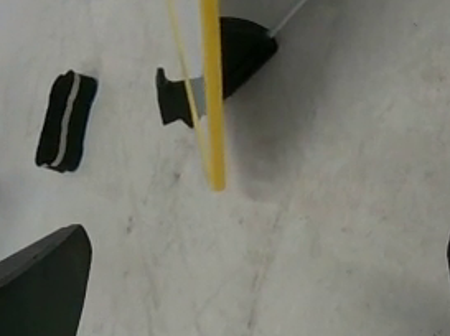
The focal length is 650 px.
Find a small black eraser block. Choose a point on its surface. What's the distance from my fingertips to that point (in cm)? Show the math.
Where the fingertips would meet: at (266, 246), depth ~ 14.9 cm
Small black eraser block: at (60, 152), depth ~ 44.8 cm
Forward = object depth - fingertip depth = 44.8 - 14.9 = 29.9 cm
Right of the fingertips ~ -14.6 cm
Down from the fingertips ~ -3.0 cm
Distance = sqrt(forward**2 + right**2 + down**2) = sqrt(29.9**2 + (-14.6)**2 + (-3.0)**2) = 33.4 cm
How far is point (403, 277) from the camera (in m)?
0.230
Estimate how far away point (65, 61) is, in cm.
53.1
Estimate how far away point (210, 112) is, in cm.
23.6
